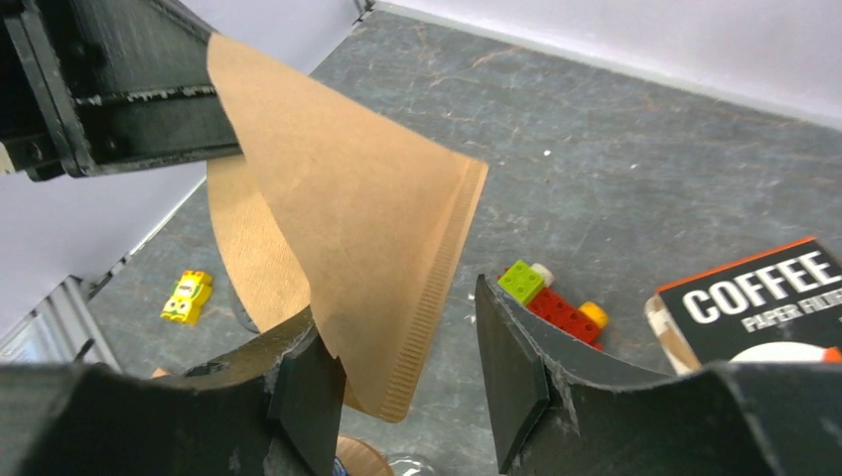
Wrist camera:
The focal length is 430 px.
To reach the brown paper coffee filter near 369,192, the hand has to go left.
The fingertips would come level with the brown paper coffee filter near 369,192 after a forward move of 1.7cm.
